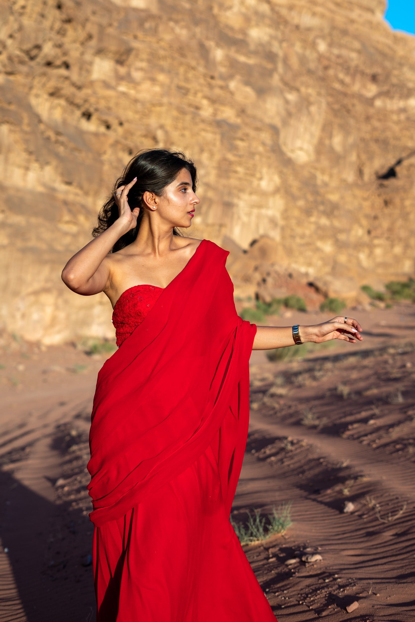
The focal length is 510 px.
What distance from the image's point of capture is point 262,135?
2831 cm

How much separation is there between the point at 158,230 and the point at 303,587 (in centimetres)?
214

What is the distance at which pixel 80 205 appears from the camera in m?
15.2

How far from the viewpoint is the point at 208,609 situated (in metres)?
1.98

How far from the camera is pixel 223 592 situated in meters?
2.01

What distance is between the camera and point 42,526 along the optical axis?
4.29 m

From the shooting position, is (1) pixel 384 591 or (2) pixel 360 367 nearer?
(1) pixel 384 591

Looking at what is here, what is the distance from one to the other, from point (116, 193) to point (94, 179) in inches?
563

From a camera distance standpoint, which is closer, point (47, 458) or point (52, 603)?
point (52, 603)

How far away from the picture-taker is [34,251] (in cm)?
1302

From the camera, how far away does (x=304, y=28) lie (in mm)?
49562

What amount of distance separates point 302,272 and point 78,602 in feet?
85.1

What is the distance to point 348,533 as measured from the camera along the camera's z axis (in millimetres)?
3555

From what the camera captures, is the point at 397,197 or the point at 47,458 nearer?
the point at 47,458

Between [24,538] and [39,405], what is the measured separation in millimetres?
5003

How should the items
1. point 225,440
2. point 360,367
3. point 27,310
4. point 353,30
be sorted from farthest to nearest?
point 353,30
point 27,310
point 360,367
point 225,440

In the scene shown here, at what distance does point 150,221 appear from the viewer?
2346 millimetres

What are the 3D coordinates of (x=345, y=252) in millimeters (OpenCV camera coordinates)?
(9768, -4155, 35781)

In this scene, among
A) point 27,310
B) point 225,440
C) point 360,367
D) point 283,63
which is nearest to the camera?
point 225,440

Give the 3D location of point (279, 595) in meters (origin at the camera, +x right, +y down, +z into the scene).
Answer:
(0.40, 1.59, 2.82)

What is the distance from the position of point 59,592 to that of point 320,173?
3571cm

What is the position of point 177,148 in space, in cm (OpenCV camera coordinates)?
(-118, -638, 1994)

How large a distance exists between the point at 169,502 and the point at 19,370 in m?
9.84
